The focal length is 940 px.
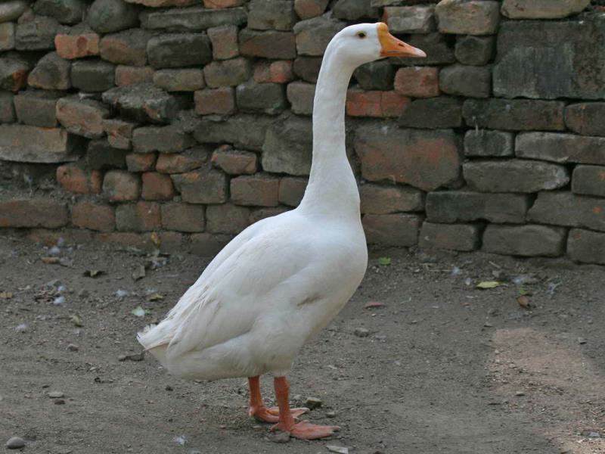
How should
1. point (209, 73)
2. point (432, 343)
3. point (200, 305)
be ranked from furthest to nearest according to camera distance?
point (209, 73)
point (432, 343)
point (200, 305)

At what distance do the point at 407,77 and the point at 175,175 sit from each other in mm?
1897

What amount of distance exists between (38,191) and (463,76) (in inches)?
136

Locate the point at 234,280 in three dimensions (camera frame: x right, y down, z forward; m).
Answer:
(-0.31, 0.24, 4.32)

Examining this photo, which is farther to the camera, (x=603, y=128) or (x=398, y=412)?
(x=603, y=128)

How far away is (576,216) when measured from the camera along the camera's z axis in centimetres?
617

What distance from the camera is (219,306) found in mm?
4309

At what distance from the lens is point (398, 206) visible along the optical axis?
6.59 meters

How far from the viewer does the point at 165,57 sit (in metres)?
6.79

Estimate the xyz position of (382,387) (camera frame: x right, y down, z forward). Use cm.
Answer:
(43, 86, 507)

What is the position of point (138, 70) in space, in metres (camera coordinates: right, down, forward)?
(-1.21, -1.15, 6.94)

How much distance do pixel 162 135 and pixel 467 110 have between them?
7.28 feet

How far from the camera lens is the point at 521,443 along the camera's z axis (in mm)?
4348

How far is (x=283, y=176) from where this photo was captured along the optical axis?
268 inches

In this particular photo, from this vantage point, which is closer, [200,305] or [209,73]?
[200,305]

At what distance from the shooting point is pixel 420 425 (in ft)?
15.0

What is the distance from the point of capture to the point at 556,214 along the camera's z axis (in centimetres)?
621

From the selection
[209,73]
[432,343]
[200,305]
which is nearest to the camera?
[200,305]

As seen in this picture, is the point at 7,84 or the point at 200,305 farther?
the point at 7,84

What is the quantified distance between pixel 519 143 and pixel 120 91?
291 cm

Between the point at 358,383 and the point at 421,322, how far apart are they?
935 millimetres

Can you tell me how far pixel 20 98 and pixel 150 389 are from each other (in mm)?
3189

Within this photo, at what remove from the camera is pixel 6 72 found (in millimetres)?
7195
